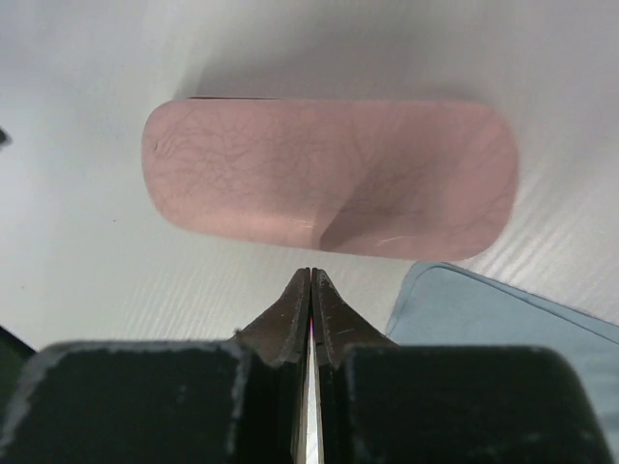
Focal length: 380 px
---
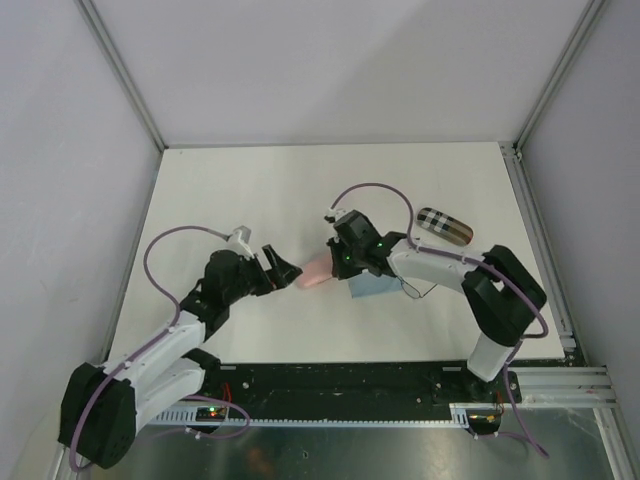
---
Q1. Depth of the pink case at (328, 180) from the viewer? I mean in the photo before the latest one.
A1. 147 millimeters

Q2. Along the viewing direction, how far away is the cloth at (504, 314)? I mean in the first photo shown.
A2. 177 millimeters

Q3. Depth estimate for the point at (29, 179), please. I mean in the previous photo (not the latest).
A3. 248 millimeters

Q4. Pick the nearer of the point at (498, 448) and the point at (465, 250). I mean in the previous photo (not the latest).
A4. the point at (498, 448)

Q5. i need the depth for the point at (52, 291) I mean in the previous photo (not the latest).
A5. 270 millimeters

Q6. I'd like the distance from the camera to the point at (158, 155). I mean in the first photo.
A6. 166 millimeters

